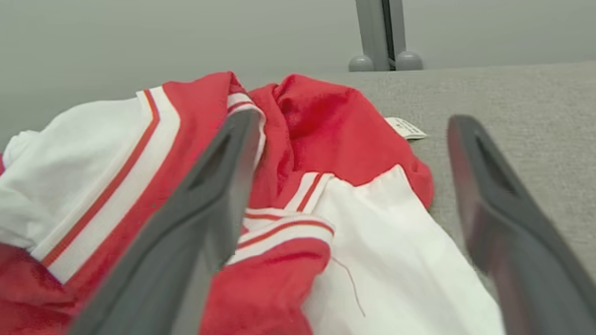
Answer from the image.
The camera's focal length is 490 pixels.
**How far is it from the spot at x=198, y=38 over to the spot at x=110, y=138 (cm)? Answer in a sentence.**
I get 57.2 cm.

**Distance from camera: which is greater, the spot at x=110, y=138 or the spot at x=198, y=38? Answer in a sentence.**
The spot at x=198, y=38 is the farther one.

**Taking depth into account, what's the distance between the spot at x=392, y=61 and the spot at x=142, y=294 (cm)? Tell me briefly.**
Somewhere around 66.8 cm.

